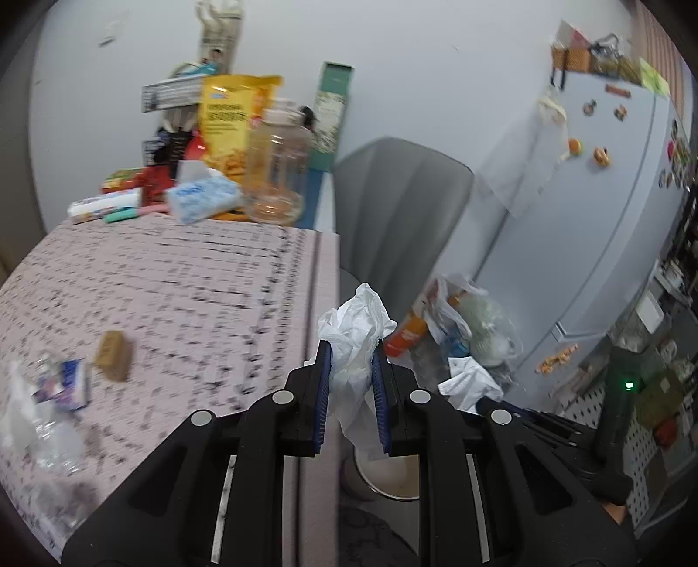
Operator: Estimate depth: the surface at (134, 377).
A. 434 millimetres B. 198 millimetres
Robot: B
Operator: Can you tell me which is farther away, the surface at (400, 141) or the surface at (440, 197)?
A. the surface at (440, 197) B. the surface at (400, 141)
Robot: B
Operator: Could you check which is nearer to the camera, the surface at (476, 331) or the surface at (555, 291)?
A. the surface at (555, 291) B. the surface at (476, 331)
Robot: A
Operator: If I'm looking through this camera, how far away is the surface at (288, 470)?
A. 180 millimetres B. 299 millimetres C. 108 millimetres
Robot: A
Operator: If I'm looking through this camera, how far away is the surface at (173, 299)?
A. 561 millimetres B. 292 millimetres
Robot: B
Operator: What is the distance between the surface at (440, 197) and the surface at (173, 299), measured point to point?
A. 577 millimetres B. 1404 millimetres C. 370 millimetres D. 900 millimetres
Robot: A
